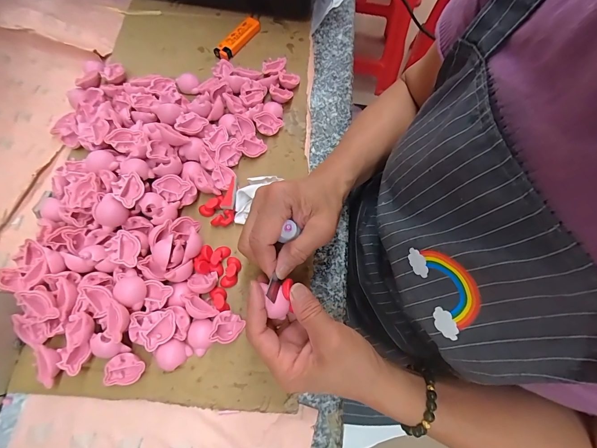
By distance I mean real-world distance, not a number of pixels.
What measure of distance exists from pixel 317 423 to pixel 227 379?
0.090 metres

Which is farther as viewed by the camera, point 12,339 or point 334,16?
point 334,16

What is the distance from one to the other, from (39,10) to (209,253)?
16.99 inches

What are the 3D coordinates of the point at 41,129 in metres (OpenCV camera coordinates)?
(-0.319, -0.118, 0.361)

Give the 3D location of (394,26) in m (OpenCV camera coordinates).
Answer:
(0.385, -0.798, 1.178)

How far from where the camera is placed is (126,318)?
260 mm

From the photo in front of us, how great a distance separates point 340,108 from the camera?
0.399 m

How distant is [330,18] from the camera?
0.465 m

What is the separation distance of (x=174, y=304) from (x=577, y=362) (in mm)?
293

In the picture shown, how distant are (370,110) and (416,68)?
0.069 meters

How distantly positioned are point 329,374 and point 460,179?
6.66 inches

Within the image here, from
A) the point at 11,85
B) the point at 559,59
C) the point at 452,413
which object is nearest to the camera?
the point at 559,59

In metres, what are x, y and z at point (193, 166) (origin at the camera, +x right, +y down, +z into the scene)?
(-0.122, -0.067, 0.340)

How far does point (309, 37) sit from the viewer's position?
449mm

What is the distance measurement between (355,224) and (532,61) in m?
0.261

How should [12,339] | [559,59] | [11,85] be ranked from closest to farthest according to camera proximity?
[559,59], [12,339], [11,85]

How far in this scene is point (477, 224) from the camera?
0.196 meters

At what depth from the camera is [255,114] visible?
13.92 inches

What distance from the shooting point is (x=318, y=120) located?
0.389 m

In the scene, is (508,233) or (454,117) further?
(454,117)

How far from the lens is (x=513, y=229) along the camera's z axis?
0.580 ft

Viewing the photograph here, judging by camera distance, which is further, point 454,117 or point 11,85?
point 11,85

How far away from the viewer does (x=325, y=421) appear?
26.5 cm
